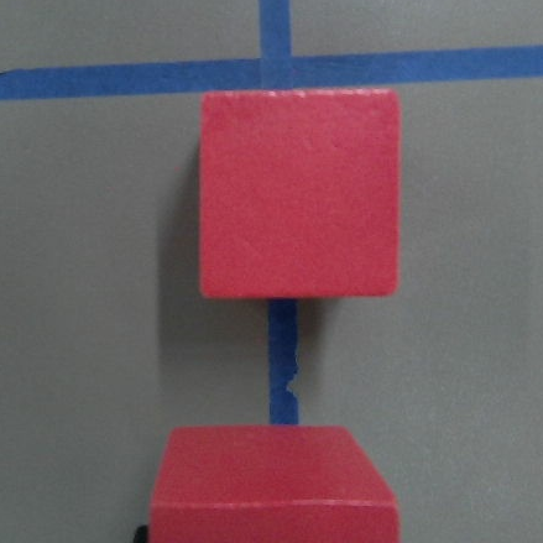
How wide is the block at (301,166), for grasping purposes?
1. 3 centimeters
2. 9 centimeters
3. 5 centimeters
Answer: 3
